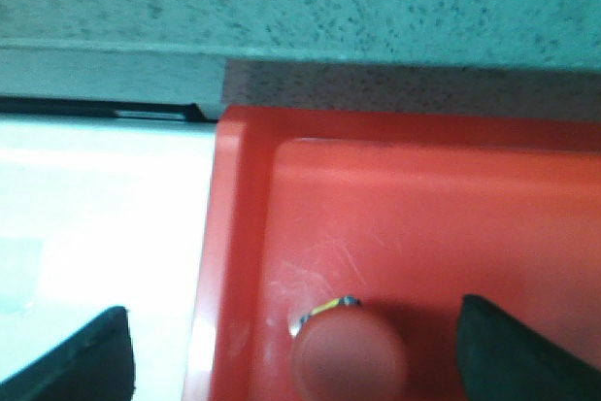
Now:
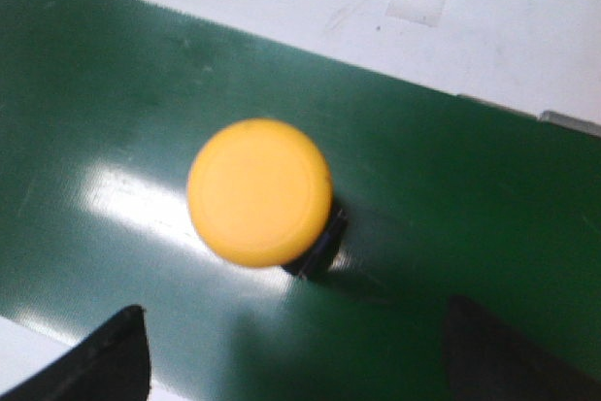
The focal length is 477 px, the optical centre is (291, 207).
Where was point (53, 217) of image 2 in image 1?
out of view
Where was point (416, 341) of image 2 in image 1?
out of view
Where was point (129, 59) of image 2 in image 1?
out of view
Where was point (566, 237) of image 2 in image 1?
out of view
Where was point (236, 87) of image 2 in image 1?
out of view
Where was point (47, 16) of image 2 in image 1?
out of view
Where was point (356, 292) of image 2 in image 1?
out of view
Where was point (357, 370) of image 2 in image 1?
out of view
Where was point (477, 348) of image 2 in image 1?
on the gripper
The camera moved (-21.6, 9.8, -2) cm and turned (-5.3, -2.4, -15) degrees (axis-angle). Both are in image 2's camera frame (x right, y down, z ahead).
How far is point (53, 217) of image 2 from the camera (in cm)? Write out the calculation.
Same point in image 1: out of view, so can't triangulate
Depth ≈ 20.6 cm
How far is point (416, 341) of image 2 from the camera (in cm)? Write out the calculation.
Same point in image 1: out of view, so can't triangulate
Depth ≈ 18.4 cm
